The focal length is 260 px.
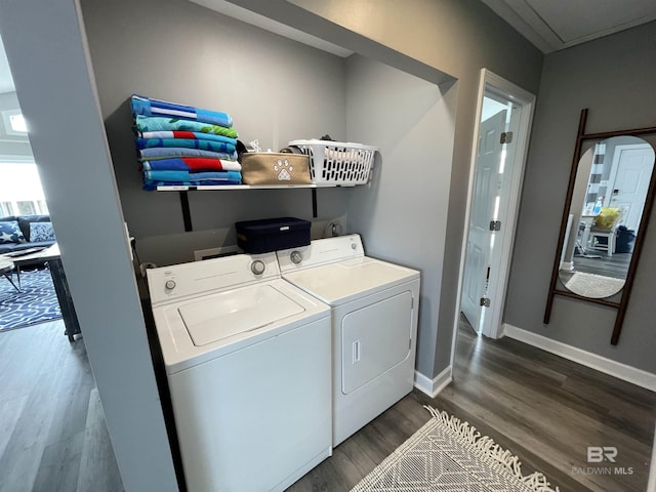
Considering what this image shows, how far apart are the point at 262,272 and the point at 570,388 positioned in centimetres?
229

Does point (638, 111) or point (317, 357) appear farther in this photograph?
point (638, 111)

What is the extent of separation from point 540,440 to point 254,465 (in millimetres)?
1583

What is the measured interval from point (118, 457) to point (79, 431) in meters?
1.30

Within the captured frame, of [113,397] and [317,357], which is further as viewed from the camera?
[317,357]

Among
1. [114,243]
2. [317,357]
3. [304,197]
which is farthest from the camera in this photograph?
[304,197]

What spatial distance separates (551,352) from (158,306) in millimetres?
2979

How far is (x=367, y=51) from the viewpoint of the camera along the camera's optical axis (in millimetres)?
1118

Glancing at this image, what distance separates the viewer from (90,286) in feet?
2.14

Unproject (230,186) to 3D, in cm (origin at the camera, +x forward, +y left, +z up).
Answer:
(137, 51, 31)

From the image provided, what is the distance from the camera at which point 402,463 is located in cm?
138

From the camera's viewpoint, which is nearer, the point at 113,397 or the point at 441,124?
the point at 113,397

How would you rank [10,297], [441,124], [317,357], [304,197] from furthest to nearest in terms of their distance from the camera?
1. [10,297]
2. [304,197]
3. [441,124]
4. [317,357]

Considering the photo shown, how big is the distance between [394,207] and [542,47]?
1.57 meters

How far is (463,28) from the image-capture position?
4.40ft

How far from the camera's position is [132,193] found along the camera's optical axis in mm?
1381

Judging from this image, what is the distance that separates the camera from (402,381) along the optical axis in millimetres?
1750

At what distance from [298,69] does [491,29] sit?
3.90 feet

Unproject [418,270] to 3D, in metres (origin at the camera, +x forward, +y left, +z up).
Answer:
(1.76, -0.61, -0.16)

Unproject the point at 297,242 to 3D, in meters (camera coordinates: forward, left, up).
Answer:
(1.69, 0.20, 0.02)

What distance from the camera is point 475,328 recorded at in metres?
2.60

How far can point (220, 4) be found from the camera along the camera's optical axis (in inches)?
56.1

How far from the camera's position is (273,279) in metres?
1.62
